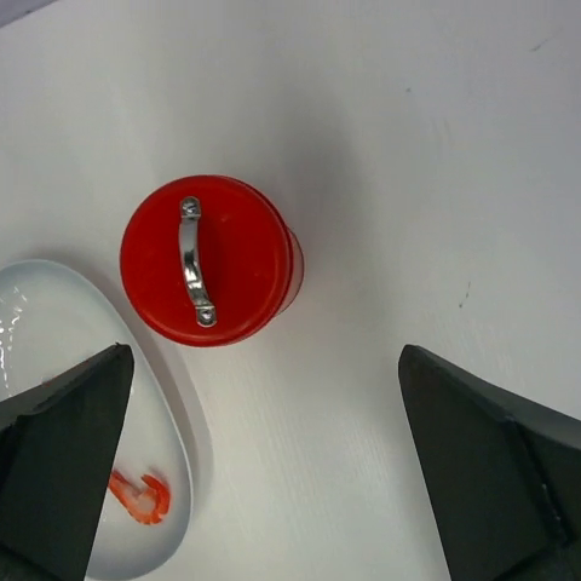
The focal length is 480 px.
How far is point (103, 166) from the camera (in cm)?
46.0
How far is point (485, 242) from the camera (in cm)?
41.3
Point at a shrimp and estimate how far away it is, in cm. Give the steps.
Position in the image: (148, 505)
Edge pixels: (125, 507), (154, 478)
Size in pixels = √((154 - 125)² + (507 - 478)²) = 41 px
Real size ≈ 4.0 cm
Distance from the camera = focal length · real size / size in pixels = 480 · 4.0 / 41 = 46.8 cm
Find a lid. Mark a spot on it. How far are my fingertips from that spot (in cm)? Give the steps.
Where the fingertips would meet: pixel (264, 357), depth ≈ 14.9 cm
Lid: pixel (245, 248), depth ≈ 28.1 cm
Ahead = object depth - fingertip depth = 28.1 - 14.9 = 13.2 cm
Right of the fingertips ≈ -1.3 cm
Down from the fingertips ≈ -4.7 cm
Total distance = √(ahead² + right² + down²) = √(13.2² + (-1.3)² + (-4.7)²) = 14.1 cm
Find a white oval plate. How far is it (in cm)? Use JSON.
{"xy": [35, 320], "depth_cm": 46.6}
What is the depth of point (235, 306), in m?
0.284
